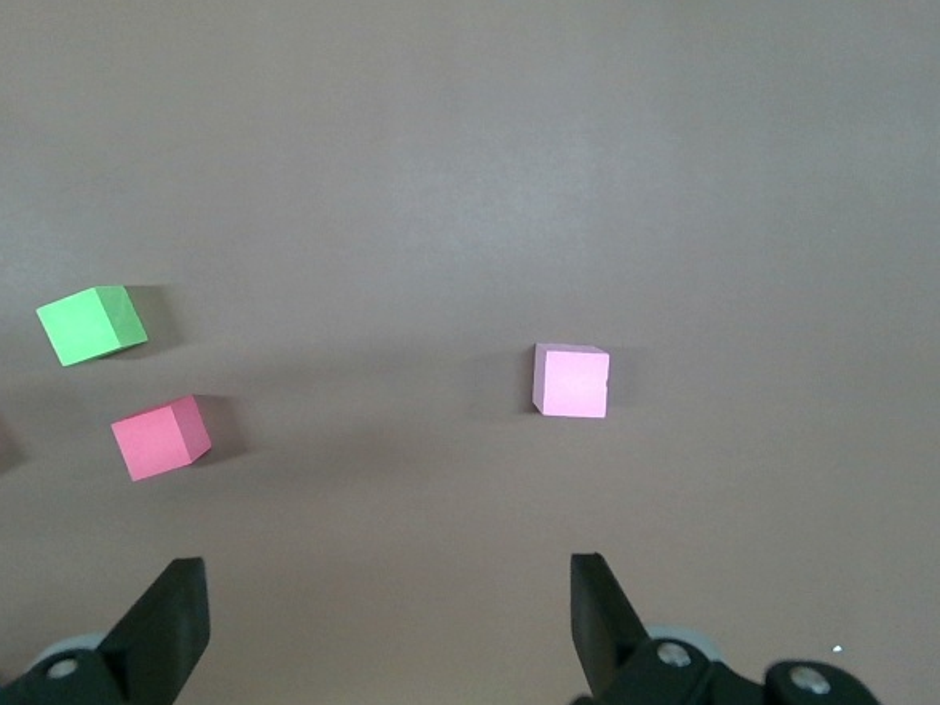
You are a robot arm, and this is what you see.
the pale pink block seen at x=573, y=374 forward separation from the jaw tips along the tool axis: 40.9 cm
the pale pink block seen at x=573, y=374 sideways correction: right: 14.5 cm
